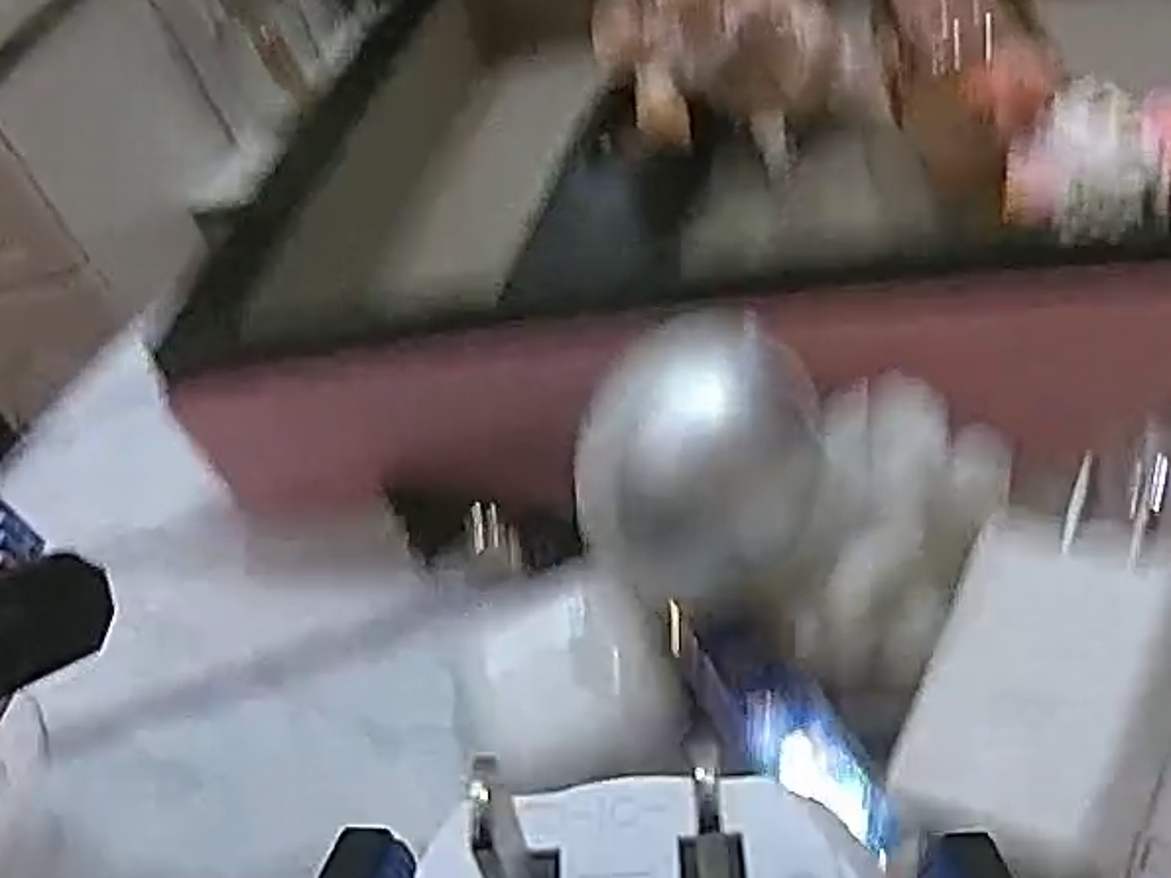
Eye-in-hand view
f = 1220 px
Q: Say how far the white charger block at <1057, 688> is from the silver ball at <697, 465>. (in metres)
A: 0.067
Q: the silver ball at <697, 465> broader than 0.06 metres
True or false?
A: False.
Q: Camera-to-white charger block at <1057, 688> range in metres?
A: 0.179
